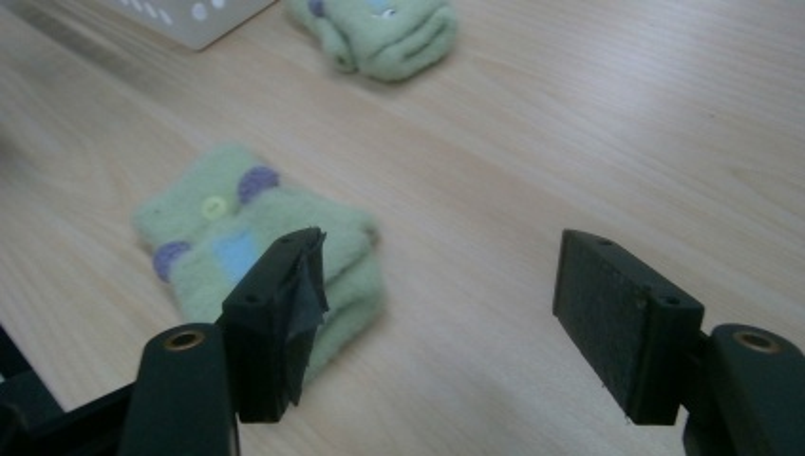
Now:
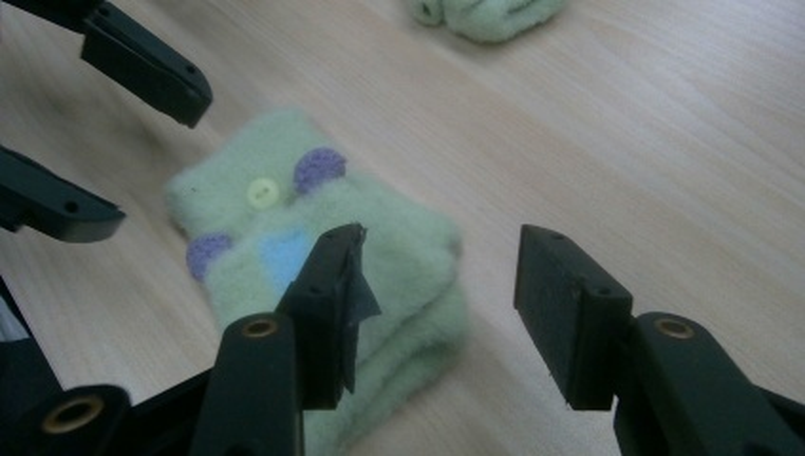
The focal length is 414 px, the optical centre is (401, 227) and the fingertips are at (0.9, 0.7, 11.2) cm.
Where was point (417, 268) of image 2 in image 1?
[335, 244]
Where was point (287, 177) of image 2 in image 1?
[233, 192]
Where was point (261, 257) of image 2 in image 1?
[214, 253]
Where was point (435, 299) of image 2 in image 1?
[352, 265]
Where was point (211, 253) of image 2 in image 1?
[173, 255]
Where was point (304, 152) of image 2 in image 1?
[245, 171]
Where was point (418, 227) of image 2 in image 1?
[338, 217]
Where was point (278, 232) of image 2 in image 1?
[227, 234]
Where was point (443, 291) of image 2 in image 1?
[358, 259]
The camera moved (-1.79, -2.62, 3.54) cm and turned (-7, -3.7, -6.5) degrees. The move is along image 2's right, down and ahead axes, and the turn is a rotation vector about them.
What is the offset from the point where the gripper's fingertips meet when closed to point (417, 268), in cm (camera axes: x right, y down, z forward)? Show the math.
In image 1: (335, 244)
Lens distortion: small
Without the rotation = (335, 244) rotated by (7, 3.7, 6.5) degrees = (363, 187)
Shift in y = 187 - 268 = -81 px
Pixels from centre = 187 - 227 = -40 px
Depth = (focal length * move down - pixels from centre * move ahead) / shift = (414 * (-2.62) - (-40) * 3.54) / (-81) = (-1084.68 - (-141.6)) / (-81) = -943.08 / (-81) = 11.6 cm
Right of the camera = (x - centre x) * depth / focal length = (417 - 401) * 11.6 / 414 = 0.4 cm
Down from the camera = (y - centre y) * depth / focal length = (268 - 227) * 11.6 / 414 = 1.1 cm
Offset = (right, down, depth) - fingertips = (0.4, 1.1, 11.6) - (0.9, 0.7, 11.2) = (-0.5, 0.4, 0.4) cm
Would the fingertips close on that exact spot? yes
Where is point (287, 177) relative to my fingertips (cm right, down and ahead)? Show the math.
In image 1: (233, 192)
Lens distortion: small
Without the rotation = (233, 192) rotated by (7, 3.7, 6.5) degrees = (268, 124)
Shift in y = 124 - 177 = -53 px
Pixels from centre = 124 - 227 = -103 px
Depth = (focal length * move down - pixels from centre * move ahead) / shift = (414 * (-2.62) - (-103) * 3.54) / (-53) = (-1084.68 - (-364.62)) / (-53) = -720.06 / (-53) = 13.6 cm
Right of the camera = (x - centre x) * depth / focal length = (287 - 401) * 13.6 / 414 = -3.7 cm
Down from the camera = (y - centre y) * depth / focal length = (177 - 227) * 13.6 / 414 = -1.6 cm
Offset = (right, down, depth) - fingertips = (-3.7, -1.6, 13.6) - (0.9, 0.7, 11.2) = (-4.6, -2.3, 2.4) cm
Would the fingertips close on that exact spot? no
